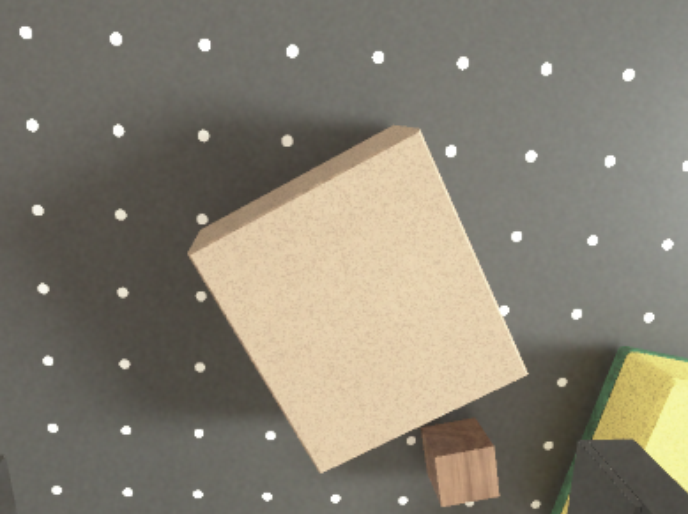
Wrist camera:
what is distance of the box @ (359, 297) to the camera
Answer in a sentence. The depth is 21.1 cm.
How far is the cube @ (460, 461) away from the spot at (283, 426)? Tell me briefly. Roughly 7.6 cm.
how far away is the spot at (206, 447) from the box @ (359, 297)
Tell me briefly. Estimated: 11.0 cm.
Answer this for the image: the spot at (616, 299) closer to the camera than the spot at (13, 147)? nope
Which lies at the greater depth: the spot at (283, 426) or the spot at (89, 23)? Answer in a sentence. The spot at (283, 426) is the more distant one.
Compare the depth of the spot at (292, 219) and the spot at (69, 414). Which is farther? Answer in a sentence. The spot at (69, 414) is the more distant one.
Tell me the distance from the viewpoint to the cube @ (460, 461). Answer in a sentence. I'd estimate 25.2 cm.
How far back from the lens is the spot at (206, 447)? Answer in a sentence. It's roughly 26.4 cm from the lens.
